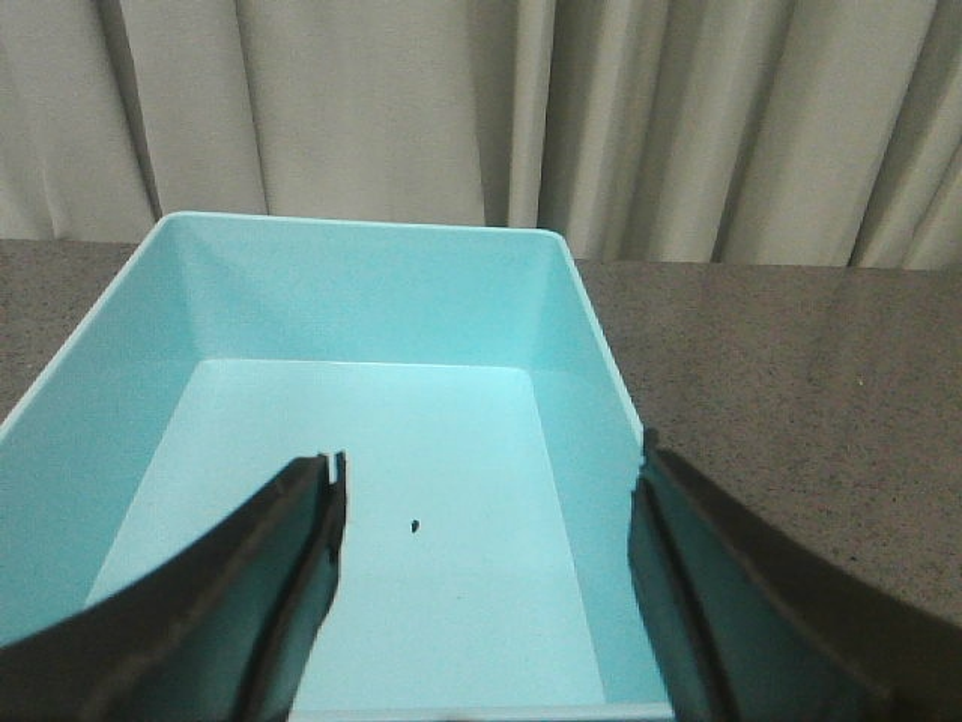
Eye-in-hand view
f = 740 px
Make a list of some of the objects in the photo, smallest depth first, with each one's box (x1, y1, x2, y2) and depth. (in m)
small black object: [0, 454, 346, 722], 0.076 m
small black object: [628, 433, 962, 722], 0.079 m
light blue bin: [0, 214, 670, 720], 0.480 m
beige curtain: [0, 0, 962, 268], 0.671 m

